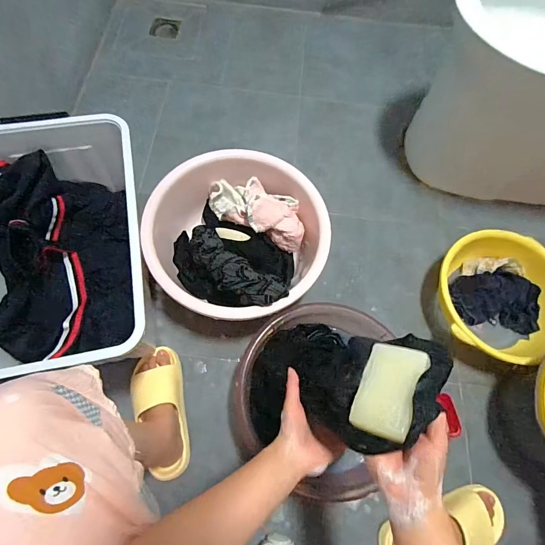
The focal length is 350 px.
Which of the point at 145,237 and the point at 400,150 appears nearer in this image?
the point at 145,237

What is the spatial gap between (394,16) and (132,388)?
4.354ft

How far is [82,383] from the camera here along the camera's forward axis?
15.80 inches

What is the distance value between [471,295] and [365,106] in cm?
60.1

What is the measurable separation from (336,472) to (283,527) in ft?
0.467

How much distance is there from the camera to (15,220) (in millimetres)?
631

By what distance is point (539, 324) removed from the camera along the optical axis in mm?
810

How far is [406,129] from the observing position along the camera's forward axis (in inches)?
39.99

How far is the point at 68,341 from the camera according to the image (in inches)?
25.03

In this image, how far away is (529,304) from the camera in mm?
826

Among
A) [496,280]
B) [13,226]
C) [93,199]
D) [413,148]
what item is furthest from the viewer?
[413,148]

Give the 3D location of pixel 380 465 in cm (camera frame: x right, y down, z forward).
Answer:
(11.2, 20.2, 36.9)

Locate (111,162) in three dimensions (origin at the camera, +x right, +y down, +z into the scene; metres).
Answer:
(-0.338, -0.231, 0.707)

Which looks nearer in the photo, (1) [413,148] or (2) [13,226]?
(2) [13,226]

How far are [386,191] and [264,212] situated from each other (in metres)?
0.383

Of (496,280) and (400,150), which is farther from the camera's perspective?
(400,150)

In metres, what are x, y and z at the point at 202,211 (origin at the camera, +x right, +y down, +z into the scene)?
(-0.176, -0.152, 0.856)

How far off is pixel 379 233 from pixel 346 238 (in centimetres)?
8.2

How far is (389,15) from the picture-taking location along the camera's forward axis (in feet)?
3.697

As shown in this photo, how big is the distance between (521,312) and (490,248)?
0.163 meters

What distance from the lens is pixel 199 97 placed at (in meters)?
0.997

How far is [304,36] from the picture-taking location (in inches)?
43.00

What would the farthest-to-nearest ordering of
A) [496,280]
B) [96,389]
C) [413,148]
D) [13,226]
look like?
[413,148]
[496,280]
[13,226]
[96,389]
